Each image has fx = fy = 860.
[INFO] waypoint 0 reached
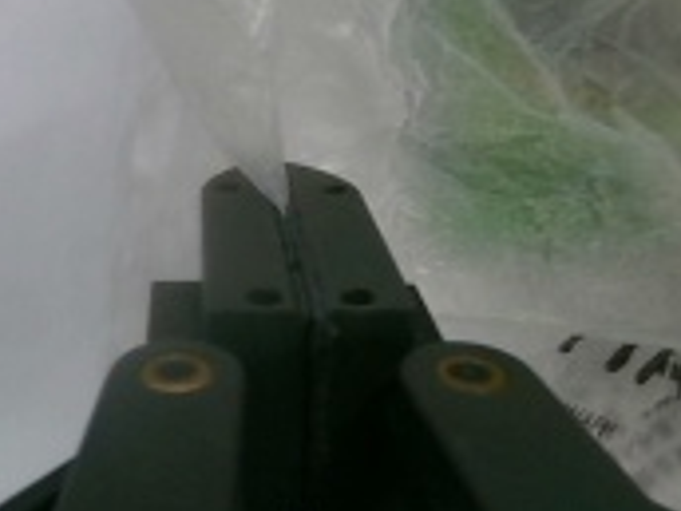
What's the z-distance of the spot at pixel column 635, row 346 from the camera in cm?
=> 17.9
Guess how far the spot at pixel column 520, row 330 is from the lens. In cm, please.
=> 17.0
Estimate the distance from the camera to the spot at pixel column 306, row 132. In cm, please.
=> 16.3
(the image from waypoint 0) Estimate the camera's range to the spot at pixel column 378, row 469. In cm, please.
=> 8.4
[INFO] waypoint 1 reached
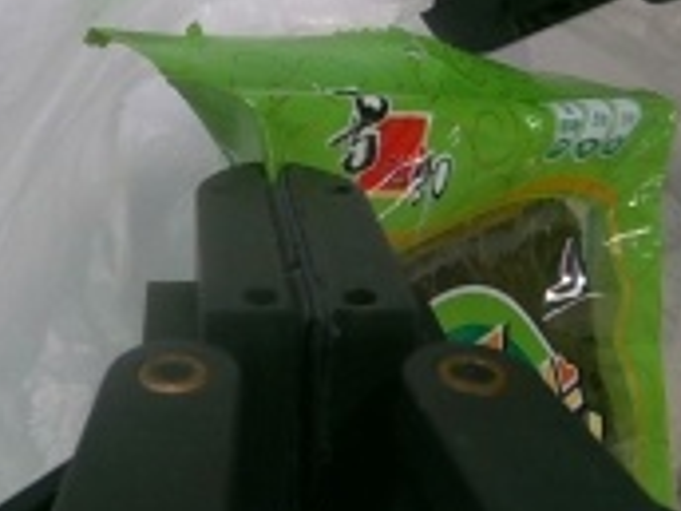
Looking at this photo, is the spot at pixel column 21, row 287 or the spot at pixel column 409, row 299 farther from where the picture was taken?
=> spot at pixel column 21, row 287
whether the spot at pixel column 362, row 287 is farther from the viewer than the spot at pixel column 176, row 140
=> no
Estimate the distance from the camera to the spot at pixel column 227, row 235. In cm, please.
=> 9.0
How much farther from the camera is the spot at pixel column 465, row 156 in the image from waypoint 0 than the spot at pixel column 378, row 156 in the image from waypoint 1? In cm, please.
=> 5.2
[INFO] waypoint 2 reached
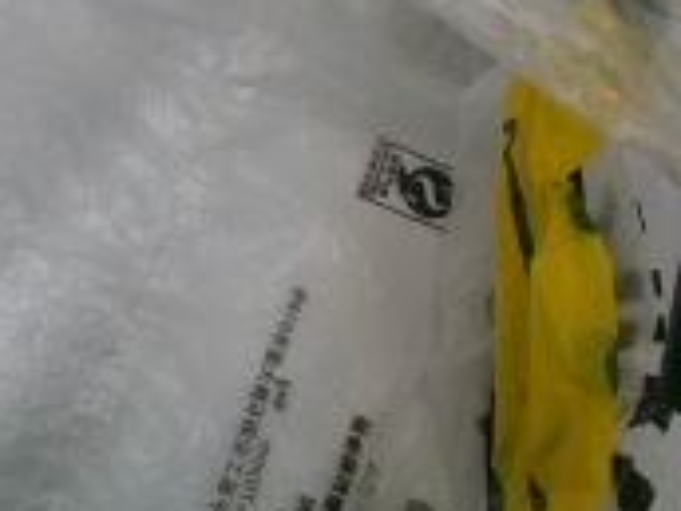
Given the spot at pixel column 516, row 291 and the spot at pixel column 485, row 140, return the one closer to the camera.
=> spot at pixel column 516, row 291
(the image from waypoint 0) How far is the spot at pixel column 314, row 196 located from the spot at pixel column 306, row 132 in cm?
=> 5.6
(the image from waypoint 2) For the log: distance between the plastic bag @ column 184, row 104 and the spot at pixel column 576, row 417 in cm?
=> 9.9
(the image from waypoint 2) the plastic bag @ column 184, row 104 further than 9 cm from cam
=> yes
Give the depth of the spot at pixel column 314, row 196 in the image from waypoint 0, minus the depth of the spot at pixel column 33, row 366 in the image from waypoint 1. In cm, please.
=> -6.0
